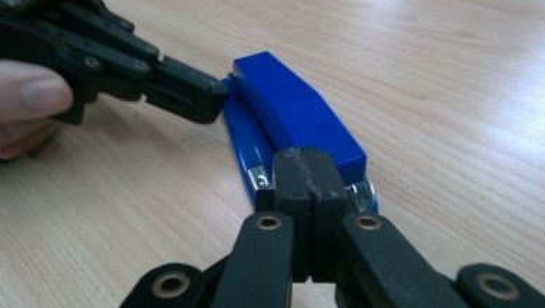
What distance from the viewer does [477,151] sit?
17.6cm

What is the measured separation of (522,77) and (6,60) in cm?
29.5

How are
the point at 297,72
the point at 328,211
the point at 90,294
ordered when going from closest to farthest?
the point at 328,211 → the point at 90,294 → the point at 297,72

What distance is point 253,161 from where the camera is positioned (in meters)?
0.16

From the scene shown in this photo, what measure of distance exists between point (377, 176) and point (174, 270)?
0.14 metres

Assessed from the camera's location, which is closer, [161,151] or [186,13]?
[161,151]

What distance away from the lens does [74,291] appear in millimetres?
142

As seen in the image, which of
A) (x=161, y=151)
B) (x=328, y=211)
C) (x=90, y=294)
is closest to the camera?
(x=328, y=211)

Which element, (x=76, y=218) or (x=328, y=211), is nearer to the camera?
(x=328, y=211)

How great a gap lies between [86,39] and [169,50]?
12.5 centimetres

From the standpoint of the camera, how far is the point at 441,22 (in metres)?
0.26

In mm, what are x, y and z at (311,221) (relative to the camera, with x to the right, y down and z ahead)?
(10, 17, 79)

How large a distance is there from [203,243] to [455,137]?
156 mm

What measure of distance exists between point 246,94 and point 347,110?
68mm

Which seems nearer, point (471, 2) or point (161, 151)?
point (161, 151)

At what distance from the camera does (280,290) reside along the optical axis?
0.05m

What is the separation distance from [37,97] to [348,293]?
0.14 m

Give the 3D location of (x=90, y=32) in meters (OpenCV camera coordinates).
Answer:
(-0.091, -0.061, 0.156)

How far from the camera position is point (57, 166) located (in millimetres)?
191

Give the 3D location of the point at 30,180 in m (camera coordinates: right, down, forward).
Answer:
(-0.145, 0.016, 0.185)

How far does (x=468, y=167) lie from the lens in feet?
0.56

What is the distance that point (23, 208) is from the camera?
173 millimetres

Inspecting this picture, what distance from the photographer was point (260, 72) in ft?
0.57
